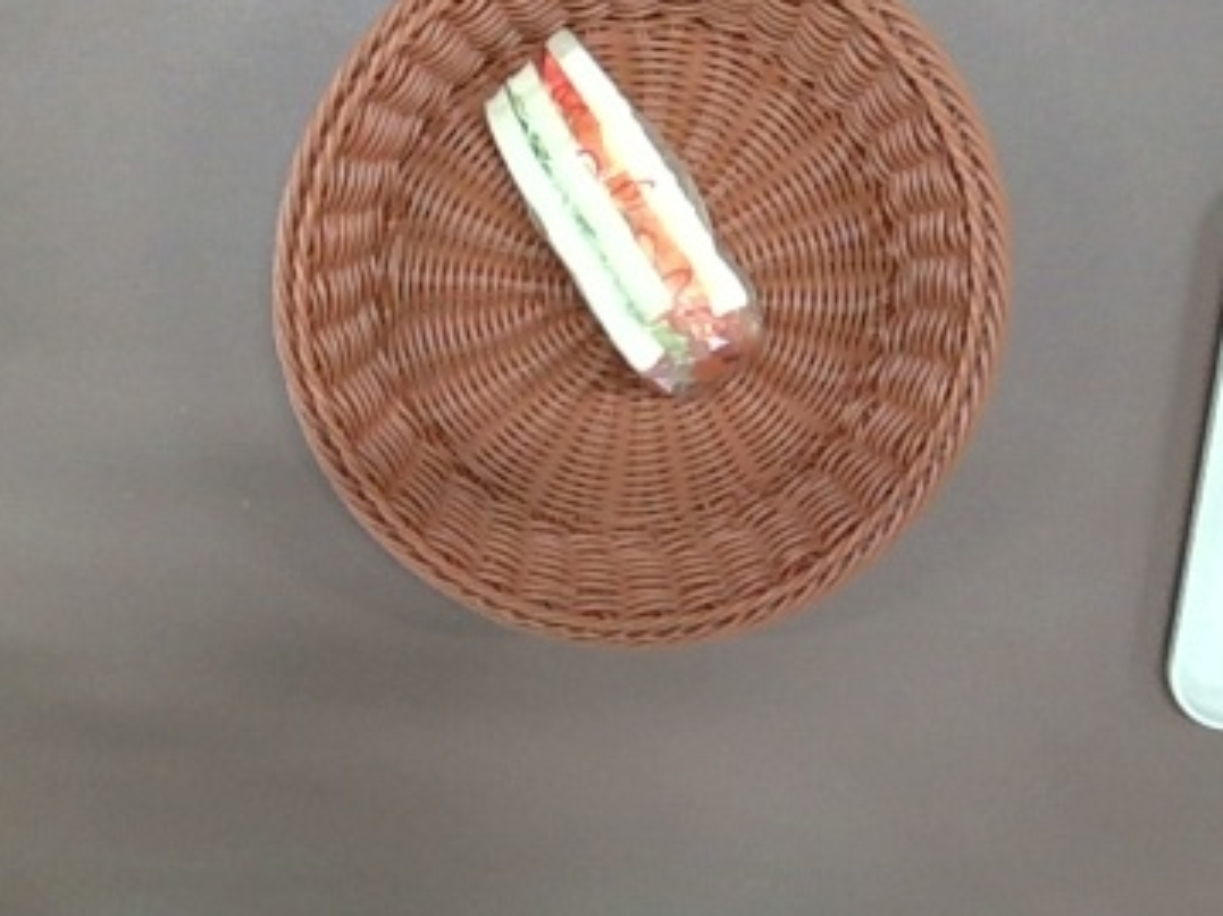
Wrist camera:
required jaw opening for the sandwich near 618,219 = 5.1cm.
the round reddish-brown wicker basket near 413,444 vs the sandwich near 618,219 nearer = The sandwich.
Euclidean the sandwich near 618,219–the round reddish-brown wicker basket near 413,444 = 15.2cm.
